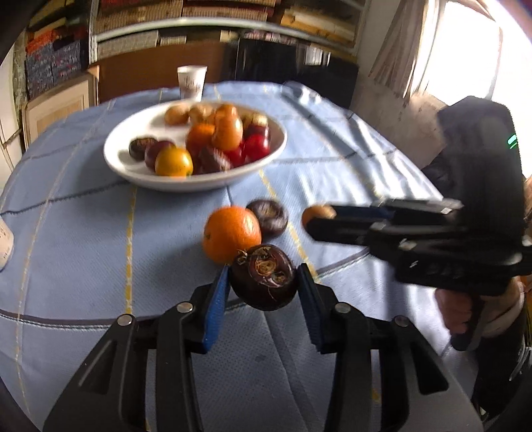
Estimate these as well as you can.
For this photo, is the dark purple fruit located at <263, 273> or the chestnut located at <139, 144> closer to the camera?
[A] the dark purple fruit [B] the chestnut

[A] the dark purple fruit

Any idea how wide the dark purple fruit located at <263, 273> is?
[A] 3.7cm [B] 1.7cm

[A] 3.7cm

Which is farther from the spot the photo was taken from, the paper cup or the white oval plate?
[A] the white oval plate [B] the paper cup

[B] the paper cup

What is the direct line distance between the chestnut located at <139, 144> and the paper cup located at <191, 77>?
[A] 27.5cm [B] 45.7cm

[A] 27.5cm

